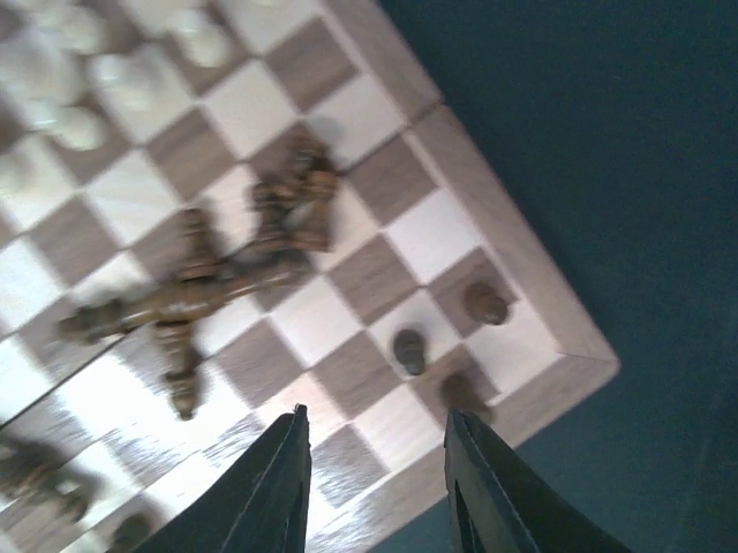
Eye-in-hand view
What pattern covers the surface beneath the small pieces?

Light and dark checks

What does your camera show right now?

Your two black gripper fingers are over a wooden chessboard, with dark brown pieces standing and lying on it and some pale pieces near the top left.

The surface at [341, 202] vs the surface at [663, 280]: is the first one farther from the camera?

No.

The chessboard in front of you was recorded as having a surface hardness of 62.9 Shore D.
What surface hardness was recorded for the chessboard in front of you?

62.9 Shore D

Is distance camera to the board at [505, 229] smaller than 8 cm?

No.

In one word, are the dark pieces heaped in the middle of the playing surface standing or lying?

Lying

